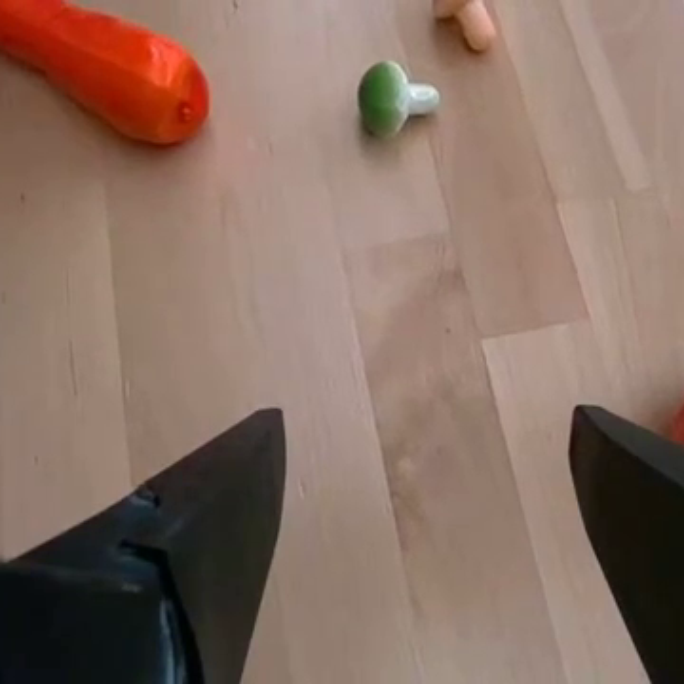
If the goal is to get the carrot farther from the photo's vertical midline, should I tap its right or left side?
right

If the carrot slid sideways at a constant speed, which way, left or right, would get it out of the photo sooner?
left

